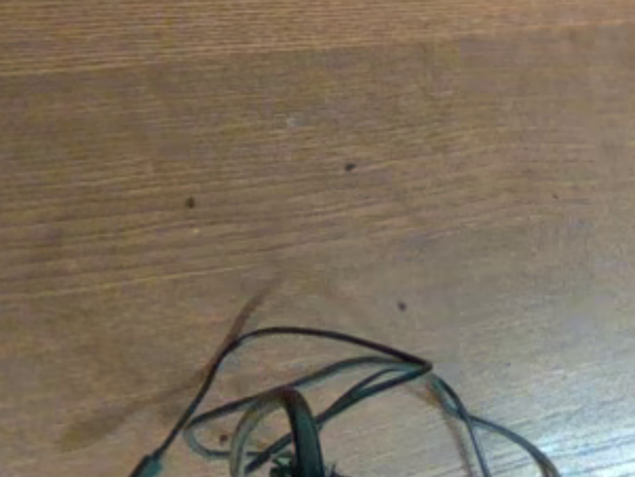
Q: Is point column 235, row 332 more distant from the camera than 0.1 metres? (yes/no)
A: yes
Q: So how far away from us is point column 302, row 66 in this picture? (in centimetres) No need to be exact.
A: 36 centimetres
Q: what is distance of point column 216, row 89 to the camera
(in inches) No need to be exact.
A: 14 inches
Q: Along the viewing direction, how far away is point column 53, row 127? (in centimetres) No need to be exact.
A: 33 centimetres
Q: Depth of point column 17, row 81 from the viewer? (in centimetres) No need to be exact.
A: 32 centimetres
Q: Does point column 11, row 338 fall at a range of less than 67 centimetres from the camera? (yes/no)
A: yes
